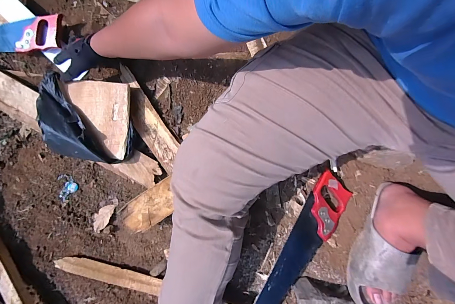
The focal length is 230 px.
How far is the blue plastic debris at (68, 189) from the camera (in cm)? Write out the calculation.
Opposite edges: (64, 174), (64, 204)
True size ~ 7.8 cm
Size in the image = 204 - 174 = 30 px
Depth = focal length * true size / size in the image = 230 * 7.8 / 30 = 59.8 cm
